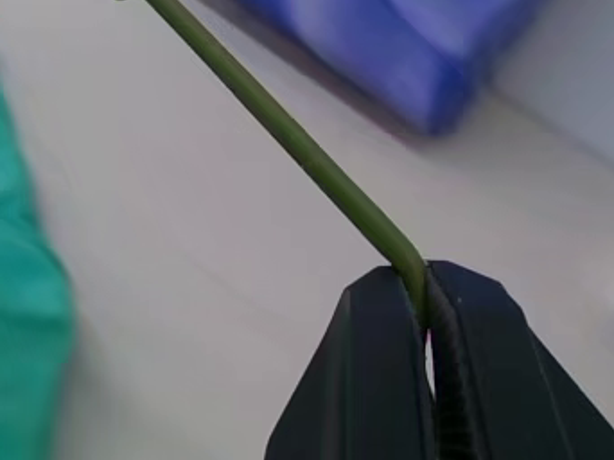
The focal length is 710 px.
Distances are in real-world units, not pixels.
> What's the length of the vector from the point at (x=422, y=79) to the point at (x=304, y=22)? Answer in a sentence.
I get 88 millimetres.
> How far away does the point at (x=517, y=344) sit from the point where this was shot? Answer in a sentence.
That's 75 millimetres.
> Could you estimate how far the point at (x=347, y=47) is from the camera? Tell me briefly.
Looks like 456 millimetres.
